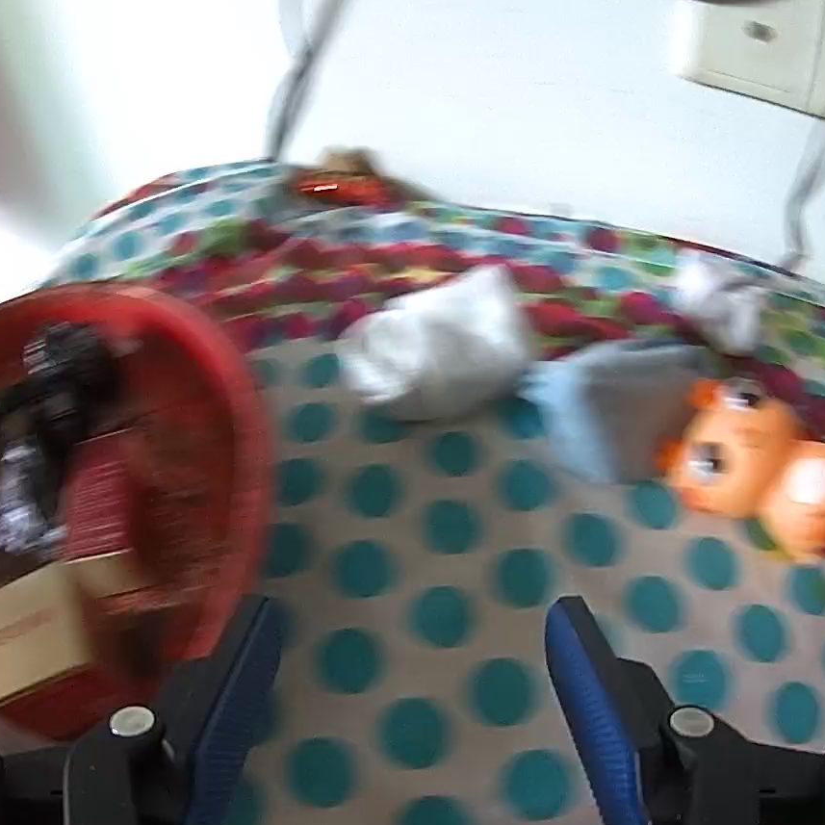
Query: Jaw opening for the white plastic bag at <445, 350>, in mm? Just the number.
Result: 55
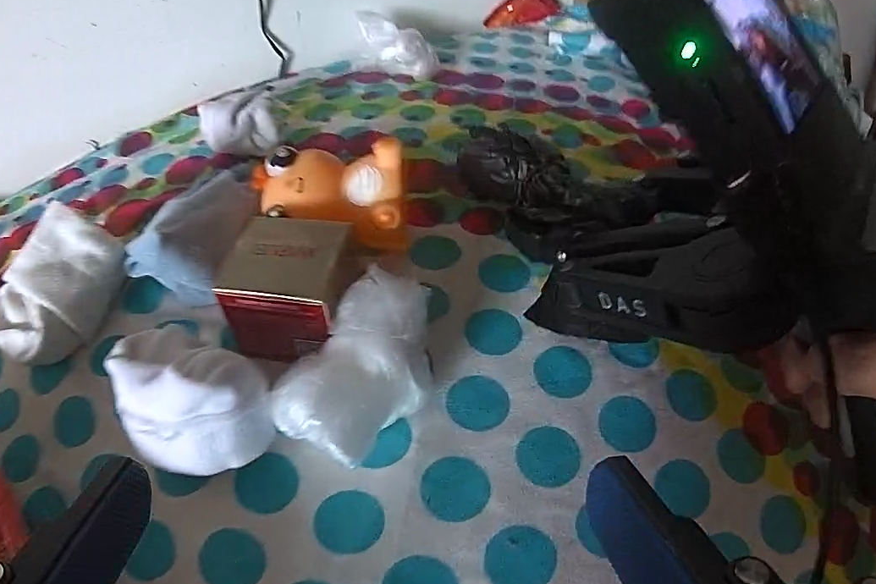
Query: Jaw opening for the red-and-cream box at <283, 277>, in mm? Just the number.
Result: 48
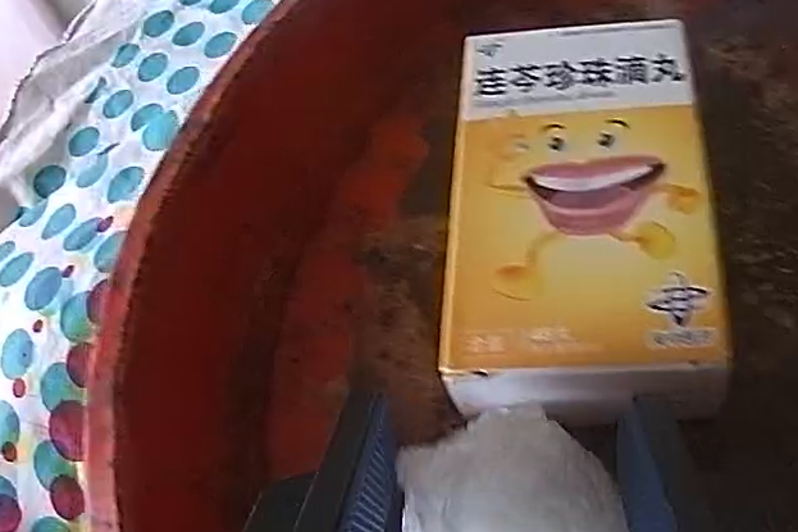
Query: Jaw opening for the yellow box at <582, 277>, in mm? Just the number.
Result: 50
